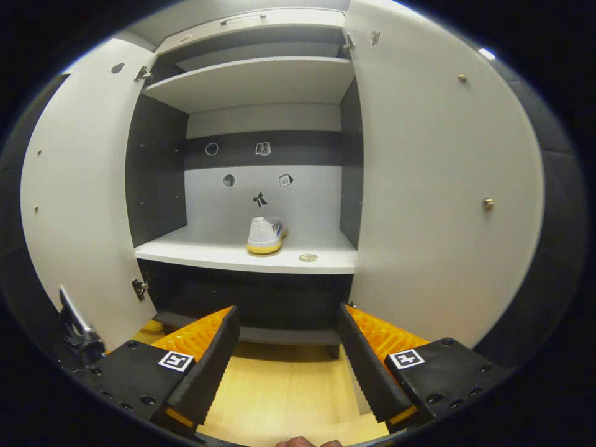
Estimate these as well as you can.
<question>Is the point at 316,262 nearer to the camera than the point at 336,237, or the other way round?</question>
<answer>The point at 316,262.</answer>
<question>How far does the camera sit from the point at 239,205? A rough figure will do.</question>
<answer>Approximately 582 millimetres.</answer>
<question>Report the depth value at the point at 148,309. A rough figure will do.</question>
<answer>Approximately 329 millimetres.</answer>
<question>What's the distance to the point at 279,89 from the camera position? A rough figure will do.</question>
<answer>Approximately 407 millimetres.</answer>
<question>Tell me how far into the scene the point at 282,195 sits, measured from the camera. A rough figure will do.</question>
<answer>Approximately 575 millimetres.</answer>
